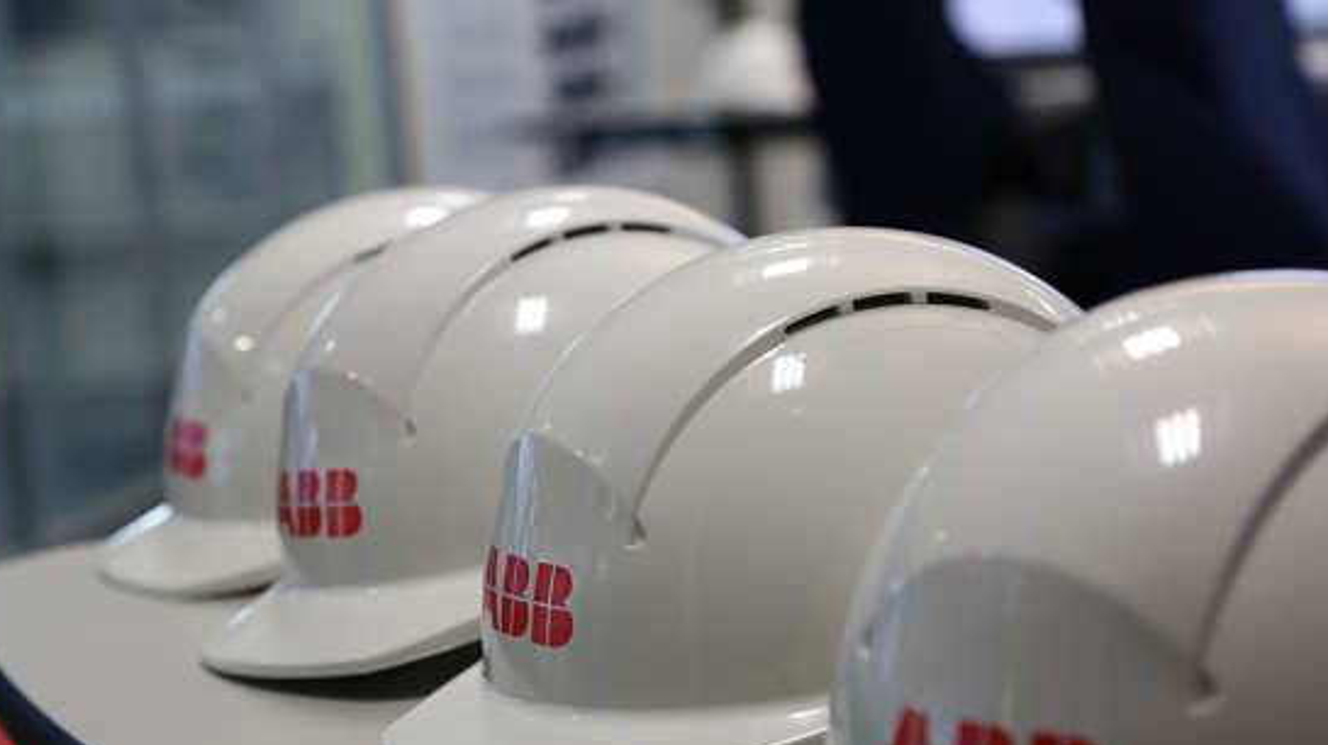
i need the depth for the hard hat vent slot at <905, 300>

approximately 90.2 cm

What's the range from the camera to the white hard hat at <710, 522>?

approximately 87.1 cm

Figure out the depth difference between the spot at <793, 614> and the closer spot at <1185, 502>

approximately 15.9 cm

